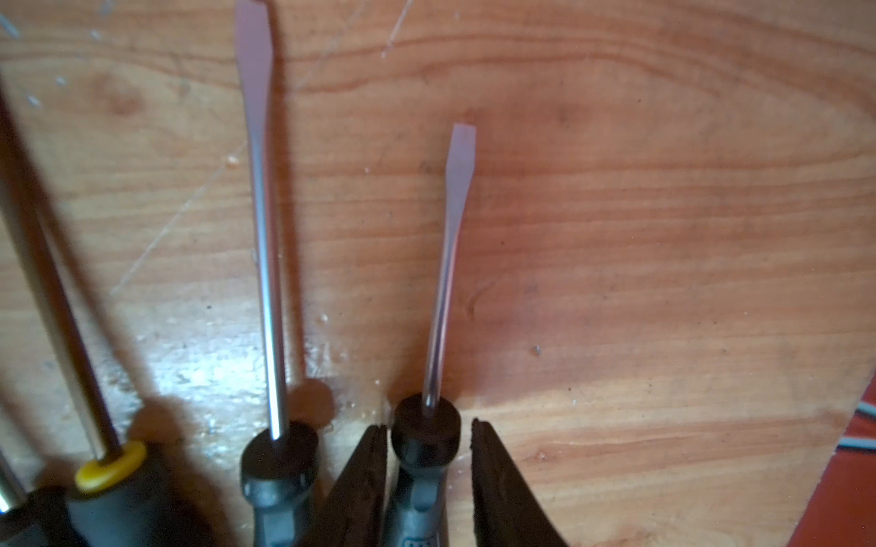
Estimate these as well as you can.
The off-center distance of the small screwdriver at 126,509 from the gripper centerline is eight centimetres left.
